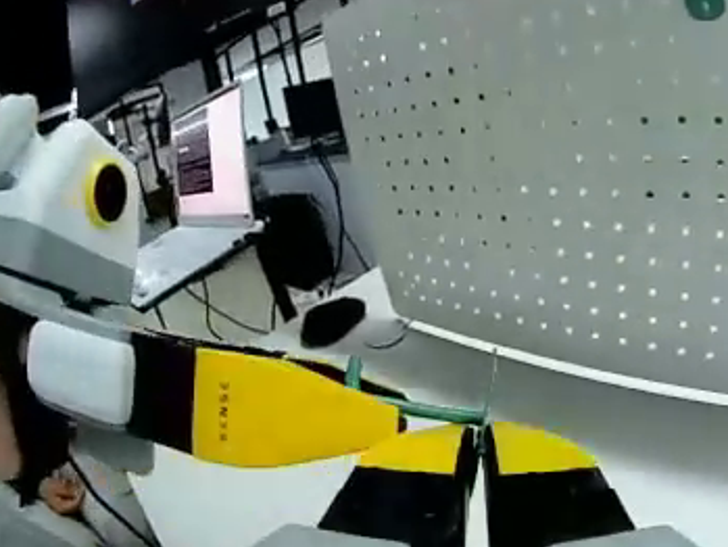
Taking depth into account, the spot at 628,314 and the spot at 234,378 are 30.5 cm apart.
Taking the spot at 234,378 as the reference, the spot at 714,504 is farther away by 8.9 cm.
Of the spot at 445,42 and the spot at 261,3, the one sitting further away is the spot at 261,3.
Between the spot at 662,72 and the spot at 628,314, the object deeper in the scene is the spot at 628,314.
